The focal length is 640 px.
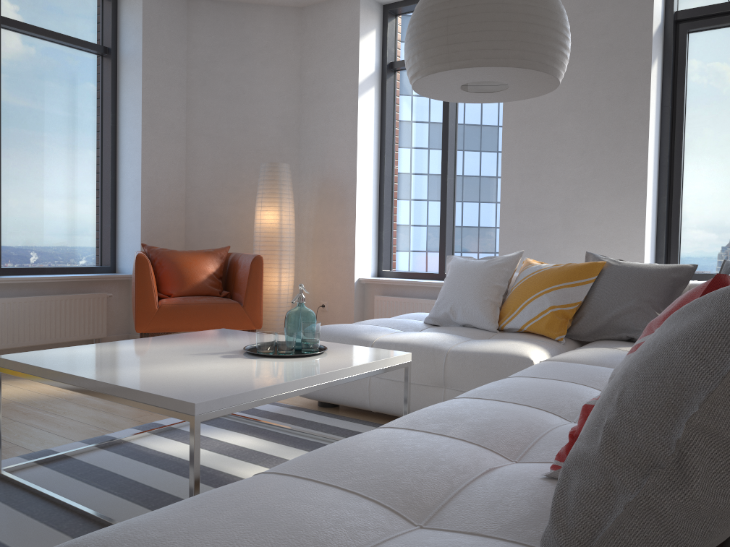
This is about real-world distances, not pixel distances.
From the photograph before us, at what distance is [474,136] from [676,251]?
1815 mm

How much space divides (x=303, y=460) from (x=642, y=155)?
11.7 ft

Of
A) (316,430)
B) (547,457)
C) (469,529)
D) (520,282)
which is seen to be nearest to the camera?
(469,529)

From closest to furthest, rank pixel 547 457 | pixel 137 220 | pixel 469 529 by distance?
pixel 469 529, pixel 547 457, pixel 137 220

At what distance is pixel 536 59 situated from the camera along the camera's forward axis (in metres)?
2.12

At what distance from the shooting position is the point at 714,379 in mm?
648

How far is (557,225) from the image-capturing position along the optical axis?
175 inches

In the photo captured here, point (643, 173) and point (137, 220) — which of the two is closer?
point (643, 173)

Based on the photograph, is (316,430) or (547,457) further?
(316,430)

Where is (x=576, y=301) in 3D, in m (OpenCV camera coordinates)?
(1.06, 0.14, 3.21)

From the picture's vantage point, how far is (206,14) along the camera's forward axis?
220 inches

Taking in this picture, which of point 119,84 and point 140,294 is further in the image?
point 119,84

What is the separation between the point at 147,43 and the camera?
207 inches

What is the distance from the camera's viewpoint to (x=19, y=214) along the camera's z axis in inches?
194

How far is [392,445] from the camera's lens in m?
1.38

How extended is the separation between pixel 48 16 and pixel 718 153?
5.07m

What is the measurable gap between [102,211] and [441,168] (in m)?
2.91

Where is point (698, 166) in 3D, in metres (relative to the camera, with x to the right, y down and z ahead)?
(2.26, -0.73, 4.35)

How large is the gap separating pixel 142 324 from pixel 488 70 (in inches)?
120

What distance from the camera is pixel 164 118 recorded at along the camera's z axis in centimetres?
543

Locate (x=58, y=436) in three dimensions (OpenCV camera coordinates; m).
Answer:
(-1.36, 0.72, 2.84)

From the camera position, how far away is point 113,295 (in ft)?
17.3

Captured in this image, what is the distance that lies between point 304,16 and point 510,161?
2.43 meters
